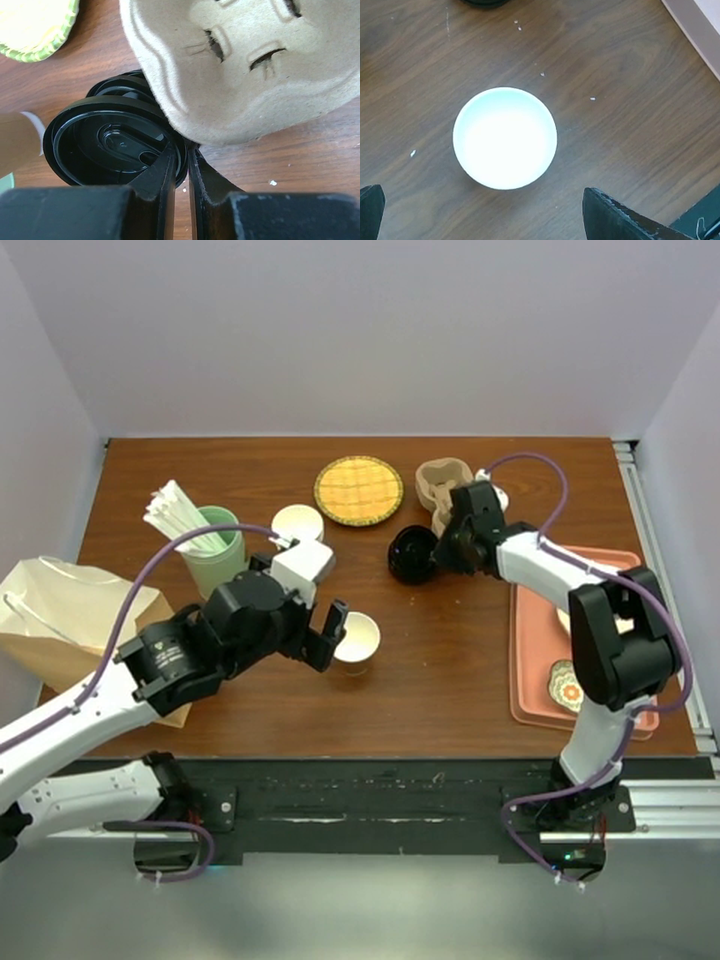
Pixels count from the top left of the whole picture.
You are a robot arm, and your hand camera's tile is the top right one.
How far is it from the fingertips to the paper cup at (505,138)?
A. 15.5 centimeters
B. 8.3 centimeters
A
